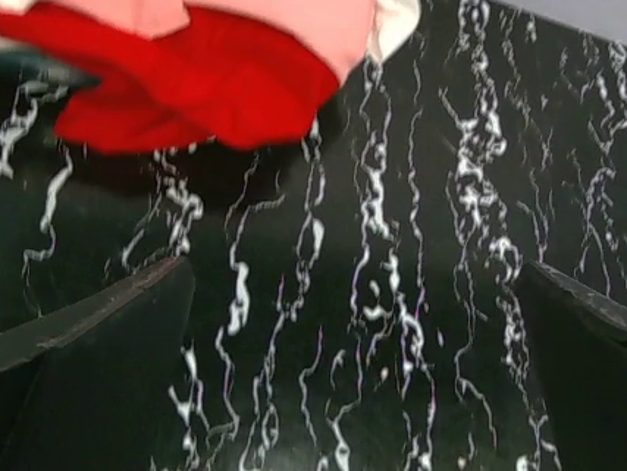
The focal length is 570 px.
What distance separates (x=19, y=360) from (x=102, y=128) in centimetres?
37.8

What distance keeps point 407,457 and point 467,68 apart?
0.392 metres

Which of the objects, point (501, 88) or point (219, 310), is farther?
point (501, 88)

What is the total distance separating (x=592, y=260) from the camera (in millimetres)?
552

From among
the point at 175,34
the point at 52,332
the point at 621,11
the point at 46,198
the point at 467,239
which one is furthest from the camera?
the point at 621,11

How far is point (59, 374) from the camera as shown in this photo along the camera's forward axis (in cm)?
8.8

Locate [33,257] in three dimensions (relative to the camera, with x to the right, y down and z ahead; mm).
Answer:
(-190, 14, 406)

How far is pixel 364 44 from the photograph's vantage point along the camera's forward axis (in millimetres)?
406

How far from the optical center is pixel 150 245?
0.431 m

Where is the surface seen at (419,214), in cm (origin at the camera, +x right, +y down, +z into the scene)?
(9.5, -1.9, 51.0)

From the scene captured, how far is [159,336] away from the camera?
0.129m

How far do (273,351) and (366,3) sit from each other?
0.264 m

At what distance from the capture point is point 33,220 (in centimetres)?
41.4

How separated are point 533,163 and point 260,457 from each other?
1.267 ft

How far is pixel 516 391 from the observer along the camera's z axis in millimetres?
477

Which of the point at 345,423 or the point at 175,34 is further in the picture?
the point at 345,423

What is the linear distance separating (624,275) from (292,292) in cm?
34.8

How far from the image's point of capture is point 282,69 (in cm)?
39.5

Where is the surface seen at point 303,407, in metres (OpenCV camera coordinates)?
(-0.007, 0.123, 0.424)

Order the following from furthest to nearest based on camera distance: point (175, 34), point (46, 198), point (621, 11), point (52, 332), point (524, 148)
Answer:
point (621, 11)
point (524, 148)
point (46, 198)
point (175, 34)
point (52, 332)

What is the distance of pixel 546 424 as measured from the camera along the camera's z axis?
47.6cm

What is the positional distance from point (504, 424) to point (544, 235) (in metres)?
0.187

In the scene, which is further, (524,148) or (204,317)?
(524,148)
